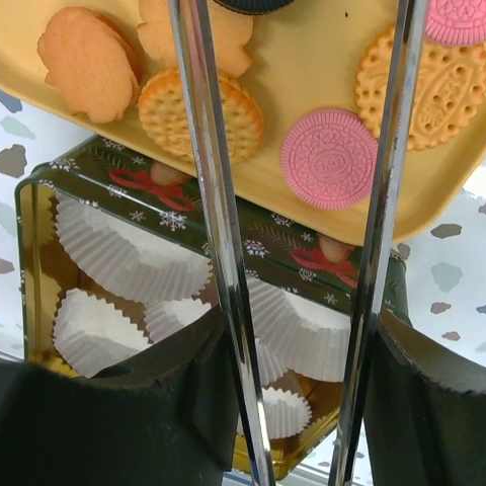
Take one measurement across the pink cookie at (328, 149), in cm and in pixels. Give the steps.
True size ≈ 4.4 cm
Edges: (321, 207), (334, 109)
Size in pixels = √((334 − 321)² + (207 − 109)²) = 99 px
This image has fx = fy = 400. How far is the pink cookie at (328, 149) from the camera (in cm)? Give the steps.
Distance from the camera = focal length × true size / size in pixels = 400 × 4.4 / 99 = 17.8 cm
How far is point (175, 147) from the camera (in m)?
0.166
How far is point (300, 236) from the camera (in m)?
0.181
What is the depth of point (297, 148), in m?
0.169
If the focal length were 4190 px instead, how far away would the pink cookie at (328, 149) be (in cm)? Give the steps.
Distance from the camera = focal length × true size / size in pixels = 4190 × 4.4 / 99 = 186.2 cm
